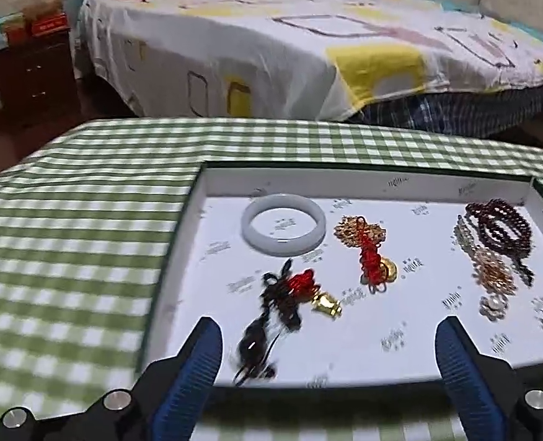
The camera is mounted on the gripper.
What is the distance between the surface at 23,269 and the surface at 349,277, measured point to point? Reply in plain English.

About 0.268 m, straight-line.

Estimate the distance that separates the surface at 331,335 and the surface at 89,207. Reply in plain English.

The distance is about 0.254 m.

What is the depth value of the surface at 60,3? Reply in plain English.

Roughly 1.585 m.

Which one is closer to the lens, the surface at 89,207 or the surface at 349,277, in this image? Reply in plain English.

The nearer one is the surface at 349,277.

